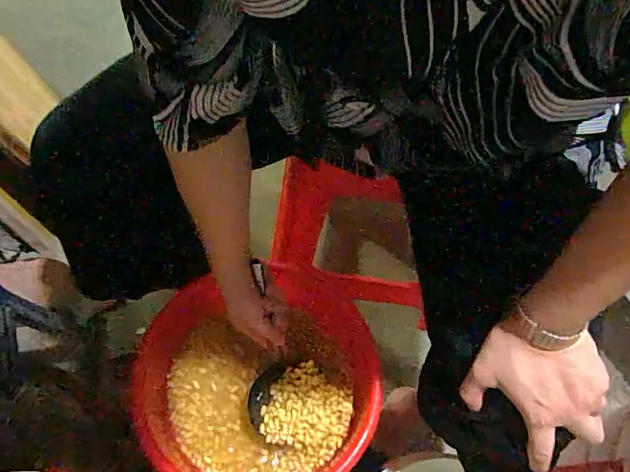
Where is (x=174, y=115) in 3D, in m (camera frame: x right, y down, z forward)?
(-0.115, -0.099, 0.391)

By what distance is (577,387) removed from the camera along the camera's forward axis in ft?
1.317

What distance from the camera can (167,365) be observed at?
713mm

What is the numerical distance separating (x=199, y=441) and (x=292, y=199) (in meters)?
0.379

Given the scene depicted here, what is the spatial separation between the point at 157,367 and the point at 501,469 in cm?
49.5

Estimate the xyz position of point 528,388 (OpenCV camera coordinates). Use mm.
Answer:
(184, 132, 404)

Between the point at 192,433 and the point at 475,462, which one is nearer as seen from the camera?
the point at 475,462

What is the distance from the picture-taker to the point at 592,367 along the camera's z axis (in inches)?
16.01

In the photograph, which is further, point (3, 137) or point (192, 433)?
point (3, 137)

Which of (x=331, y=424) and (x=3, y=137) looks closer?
(x=331, y=424)

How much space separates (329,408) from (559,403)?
339mm

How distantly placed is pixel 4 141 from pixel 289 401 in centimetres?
63.0

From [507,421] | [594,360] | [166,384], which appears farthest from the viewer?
[166,384]

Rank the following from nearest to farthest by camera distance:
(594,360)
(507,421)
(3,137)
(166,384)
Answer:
(594,360) → (507,421) → (166,384) → (3,137)

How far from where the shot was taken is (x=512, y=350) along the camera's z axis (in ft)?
1.345

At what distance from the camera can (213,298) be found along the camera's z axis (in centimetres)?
76.4

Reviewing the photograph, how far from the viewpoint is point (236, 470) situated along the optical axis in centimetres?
65.0

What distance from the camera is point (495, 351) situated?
421 millimetres

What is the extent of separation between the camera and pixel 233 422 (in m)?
0.684

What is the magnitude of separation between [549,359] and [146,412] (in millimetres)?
539

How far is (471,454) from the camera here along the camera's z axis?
2.008ft

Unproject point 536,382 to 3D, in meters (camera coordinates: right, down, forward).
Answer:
(0.190, 0.127, 0.404)

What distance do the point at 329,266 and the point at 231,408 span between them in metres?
0.258
